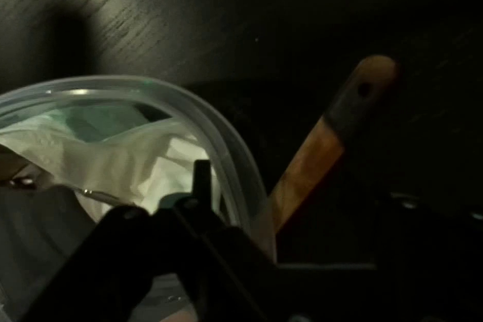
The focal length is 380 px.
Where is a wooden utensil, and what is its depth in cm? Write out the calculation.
Pixel: (373, 75)
Opposite edges: (312, 129), (343, 151)
Size in the image = √((343 - 312)² + (151 - 129)²) = 38 px
Physical size ≈ 2.2 cm
Distance = focal length × physical size / size in the image = 380 × 2.2 / 38 = 22.0 cm
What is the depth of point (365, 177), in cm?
23.2
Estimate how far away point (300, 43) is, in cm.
21.9
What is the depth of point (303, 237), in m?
0.253
